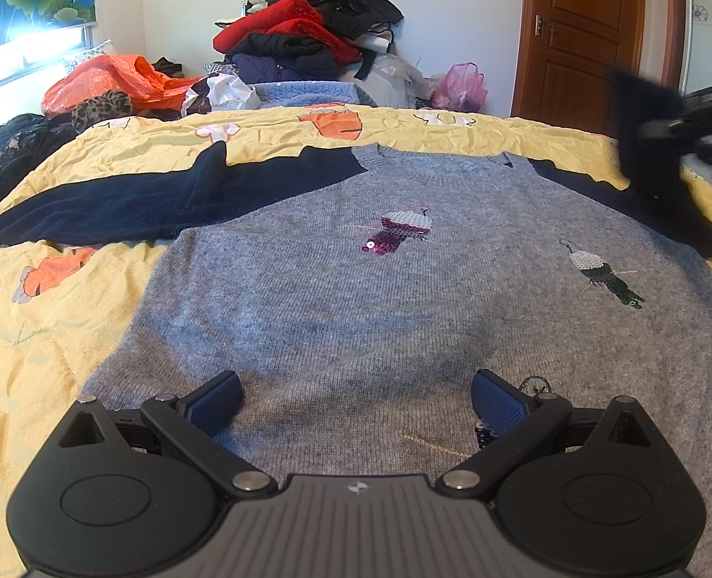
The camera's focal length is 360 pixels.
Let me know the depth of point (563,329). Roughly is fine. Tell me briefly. Maybe 17 cm.
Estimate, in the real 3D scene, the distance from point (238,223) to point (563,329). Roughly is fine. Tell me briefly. Roughly 22 cm.
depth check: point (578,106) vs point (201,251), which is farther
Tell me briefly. point (578,106)
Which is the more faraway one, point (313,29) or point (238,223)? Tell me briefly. Point (313,29), by depth.
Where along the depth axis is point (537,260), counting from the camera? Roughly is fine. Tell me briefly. Somewhere near 22 cm.
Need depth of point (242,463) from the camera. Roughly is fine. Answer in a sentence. It's roughly 7 cm from the lens.
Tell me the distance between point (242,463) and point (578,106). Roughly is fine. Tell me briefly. Roughly 261 cm in a straight line.
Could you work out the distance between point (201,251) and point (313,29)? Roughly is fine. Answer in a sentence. They're about 158 cm apart.
